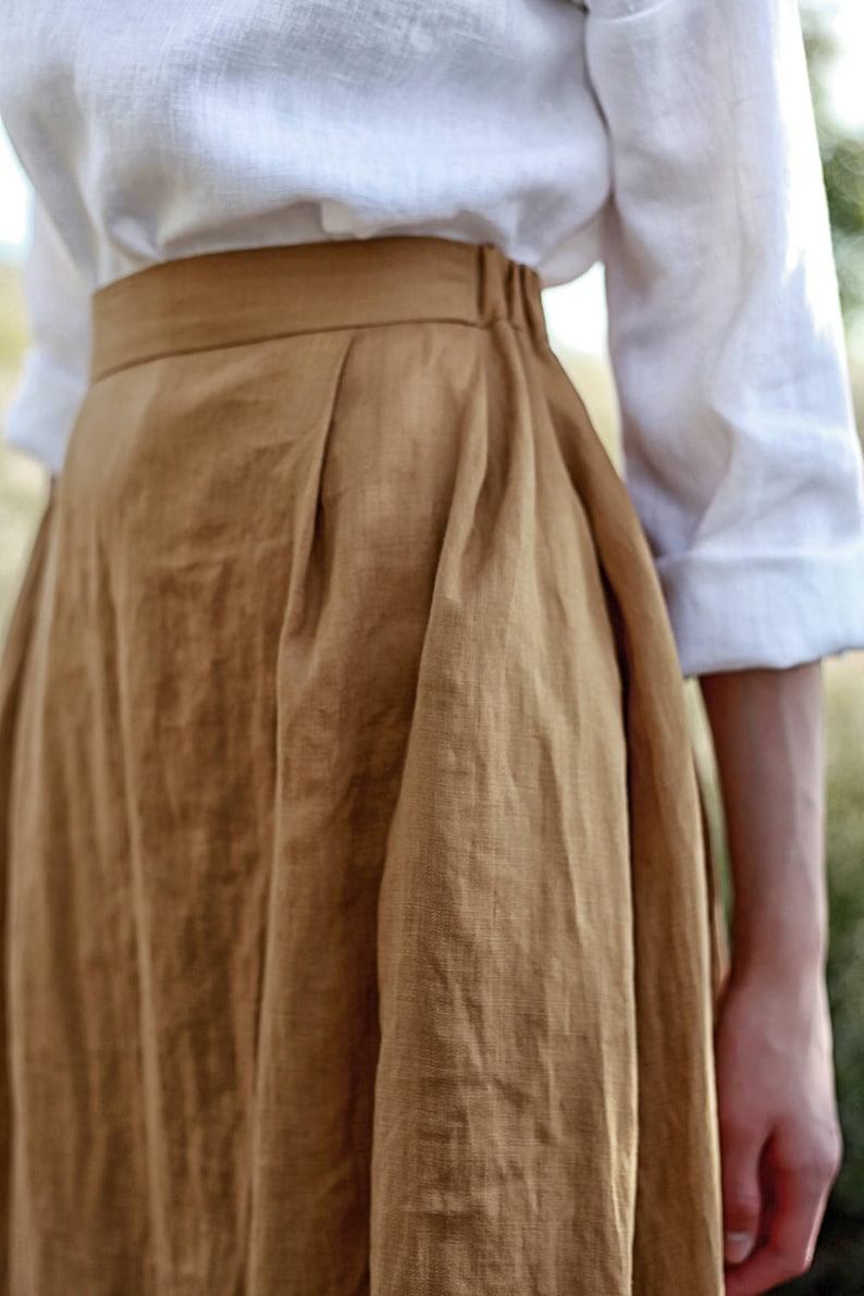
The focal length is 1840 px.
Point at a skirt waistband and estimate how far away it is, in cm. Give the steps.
Location: (308, 294)
Edge pixels: (95, 313), (538, 275)
Apparent size = sqrt((538 - 95)**2 + (313 - 275)**2) = 445 px
Actual size ~ 25.0 cm
Depth = focal length * actual size / apparent size = 1840 * 25.0 / 445 = 103.4 cm
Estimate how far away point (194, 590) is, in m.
1.020
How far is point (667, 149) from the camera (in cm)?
103.2
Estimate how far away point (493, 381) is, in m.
1.029
